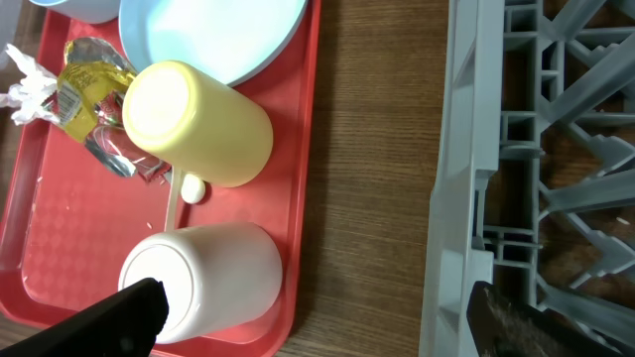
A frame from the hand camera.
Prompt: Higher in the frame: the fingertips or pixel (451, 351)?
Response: the fingertips

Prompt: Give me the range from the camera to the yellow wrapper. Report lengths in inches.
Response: 9.8

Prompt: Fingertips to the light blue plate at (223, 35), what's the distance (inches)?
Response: 10.1

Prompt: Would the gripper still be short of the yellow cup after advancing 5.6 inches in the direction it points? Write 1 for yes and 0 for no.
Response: 0

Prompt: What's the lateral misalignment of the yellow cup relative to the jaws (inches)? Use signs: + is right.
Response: -2.6

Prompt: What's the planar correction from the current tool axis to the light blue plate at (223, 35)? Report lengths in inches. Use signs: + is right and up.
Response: (-3.2, 2.7)

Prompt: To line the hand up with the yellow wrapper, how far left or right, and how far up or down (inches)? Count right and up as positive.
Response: (-7.0, 1.4)

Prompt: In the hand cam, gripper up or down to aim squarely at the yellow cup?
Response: up

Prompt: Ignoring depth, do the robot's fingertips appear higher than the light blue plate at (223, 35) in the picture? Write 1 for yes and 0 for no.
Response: 0

